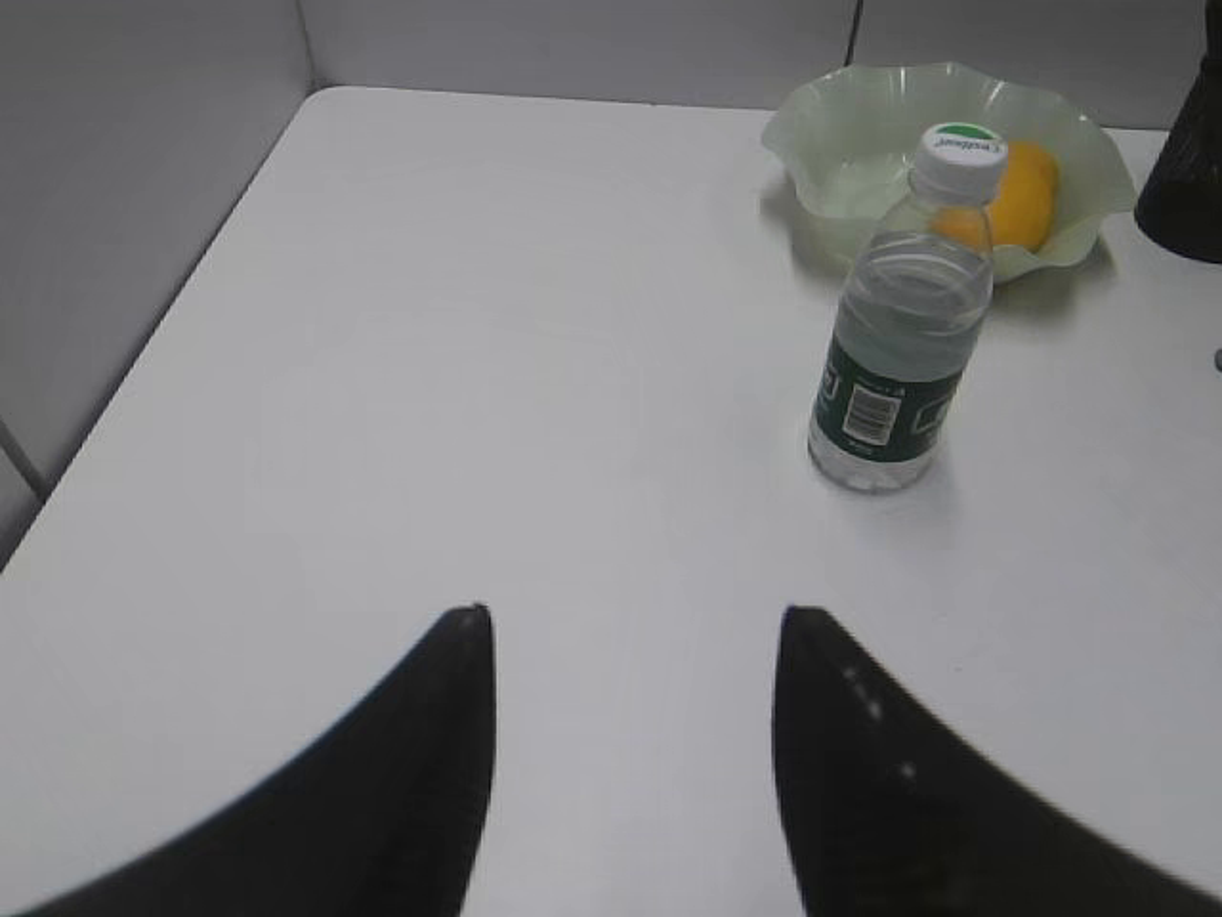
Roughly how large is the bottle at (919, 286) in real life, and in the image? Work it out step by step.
True size ≈ 17.3 cm
Endpoints: (852, 488), (973, 124)
Size in the image = √((973 - 852)² + (488 - 124)²) = 384 px
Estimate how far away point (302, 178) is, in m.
0.629
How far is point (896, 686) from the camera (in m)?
0.097
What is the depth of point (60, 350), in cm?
45.1
